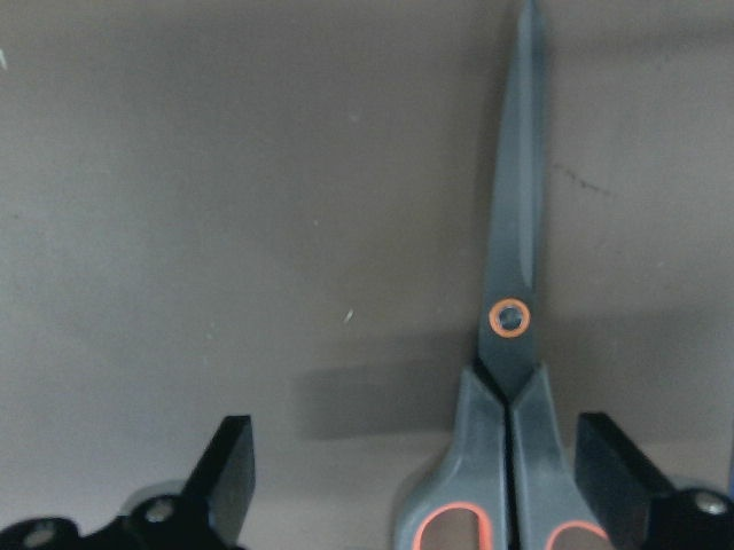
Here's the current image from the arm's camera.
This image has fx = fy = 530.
<question>Please estimate how far the point at 494,497 lies from the point at 421,257. In mm, please. Just the number.</question>
<answer>69</answer>
<question>The point at 82,520 closer than 400 millimeters to the lens?</question>
<answer>yep</answer>
<question>Tell me the distance from the viewpoint to the point at 421,257. In mm, please. Just the number.</question>
<answer>145</answer>
<question>Between the point at 467,55 and the point at 326,279, how far is it (mm)? Just the number.</question>
<answer>69</answer>
<question>Depth estimate for the point at 284,464, please. In mm, please. Just the number.</question>
<answer>155</answer>
<question>what depth is the point at 494,497 at
In mm, please. Just the number.</question>
<answer>145</answer>
